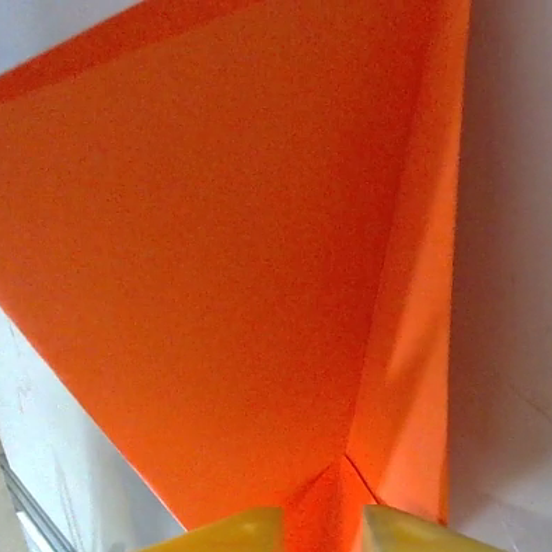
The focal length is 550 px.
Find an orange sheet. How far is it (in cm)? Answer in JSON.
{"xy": [201, 199], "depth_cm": 8.0}
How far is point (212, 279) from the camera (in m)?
0.09
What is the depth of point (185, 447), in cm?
10.7
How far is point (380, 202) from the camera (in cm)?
9.2
